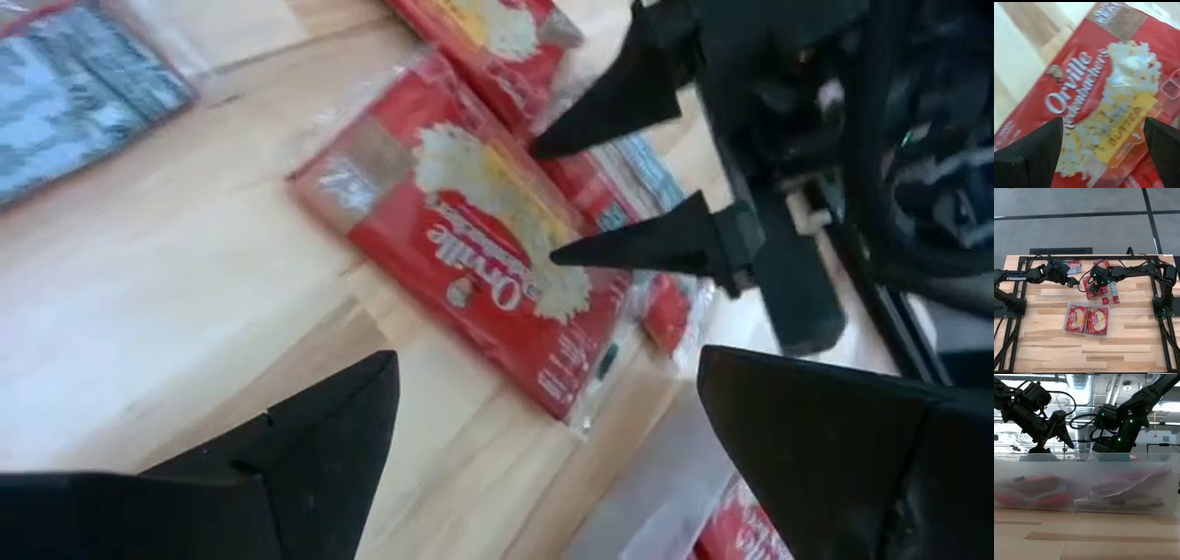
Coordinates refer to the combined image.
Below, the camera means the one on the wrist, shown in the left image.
[request] Sideways and up-down adjustment to point the claw at the grey-blue packet near (78,85)?
[reply] 14.7 centimetres to the left / 6.1 centimetres up
[request] how far forward must the claw go to be level with the grey-blue packet near (78,85)
[reply] 7.5 centimetres
